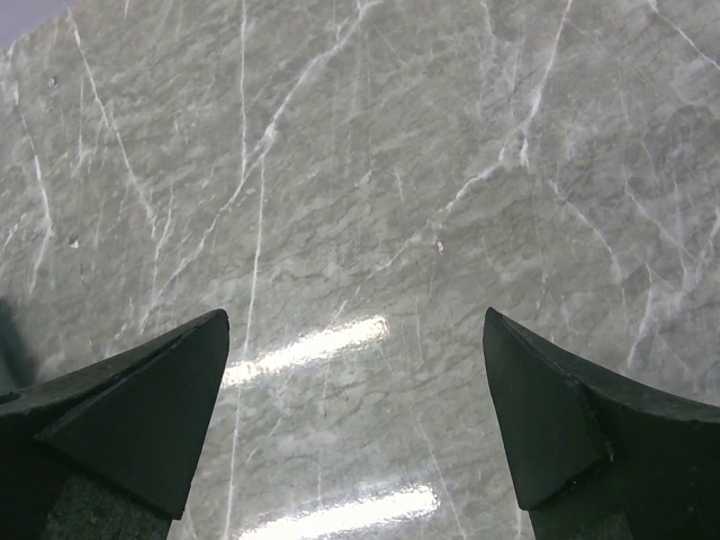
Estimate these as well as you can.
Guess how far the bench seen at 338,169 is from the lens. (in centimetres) 36.8 cm
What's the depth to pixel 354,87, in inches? 14.8 in
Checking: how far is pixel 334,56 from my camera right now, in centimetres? 38.7 cm
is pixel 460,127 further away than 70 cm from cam no
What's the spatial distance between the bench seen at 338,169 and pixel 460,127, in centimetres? 10.3 cm
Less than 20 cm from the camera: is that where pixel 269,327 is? no
